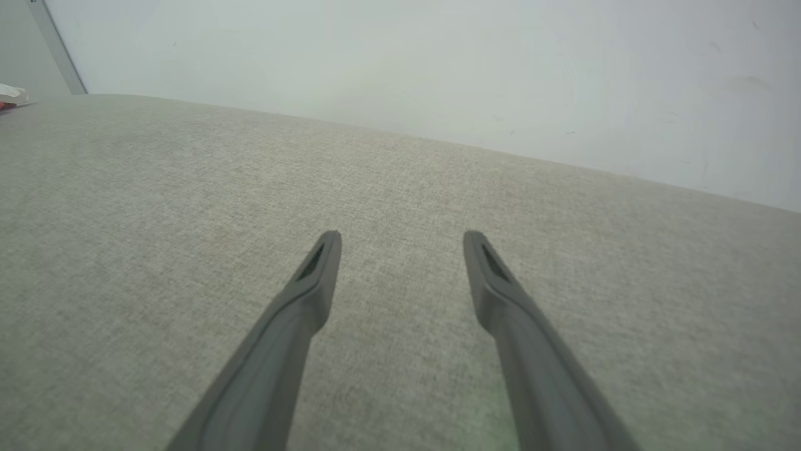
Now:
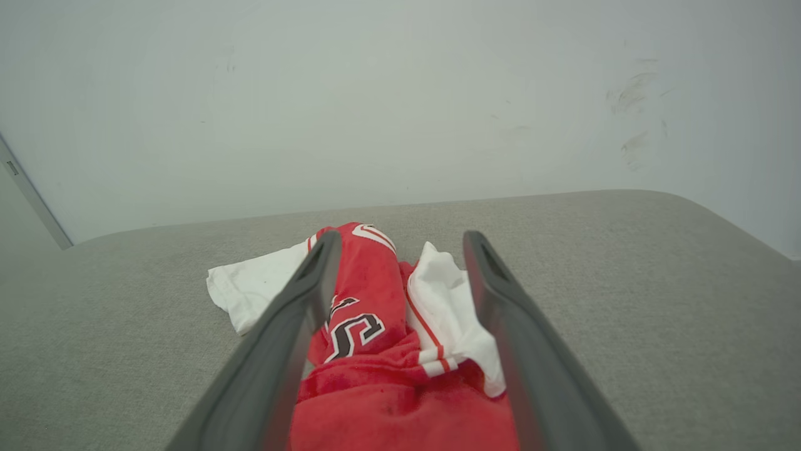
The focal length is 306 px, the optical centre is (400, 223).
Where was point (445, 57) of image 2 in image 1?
out of view
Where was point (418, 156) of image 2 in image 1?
[553, 84]
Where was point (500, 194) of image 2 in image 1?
[658, 184]
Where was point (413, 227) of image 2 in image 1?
[558, 206]
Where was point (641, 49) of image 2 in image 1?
out of view
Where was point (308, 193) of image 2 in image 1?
[365, 103]
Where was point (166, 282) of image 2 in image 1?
[72, 177]
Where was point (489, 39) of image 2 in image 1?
out of view
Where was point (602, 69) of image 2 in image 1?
out of view
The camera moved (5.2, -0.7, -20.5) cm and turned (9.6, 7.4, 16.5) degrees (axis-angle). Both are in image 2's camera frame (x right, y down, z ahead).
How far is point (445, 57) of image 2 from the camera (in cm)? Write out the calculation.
In image 1: out of view, so can't triangulate
Depth by eye ≈ 53.0 cm
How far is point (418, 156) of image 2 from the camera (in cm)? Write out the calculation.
In image 1: (553, 84)
Lens distortion: small
Corrected for the turn = (553, 84) rotated by (-9.6, -7.4, -16.5) degrees = (466, 118)
Parallax in x = 466 - 418 = 48 px
Pixels from centre = 466 - 400 = 66 px
Depth = (focal length × move right - pixels from centre × move ahead) / parallax = (306 × 5.2 - 66 × (-20.5)) / 48 = (1591.2 - (-1353)) / 48 = 2944.2 / 48 = 61.3 cm
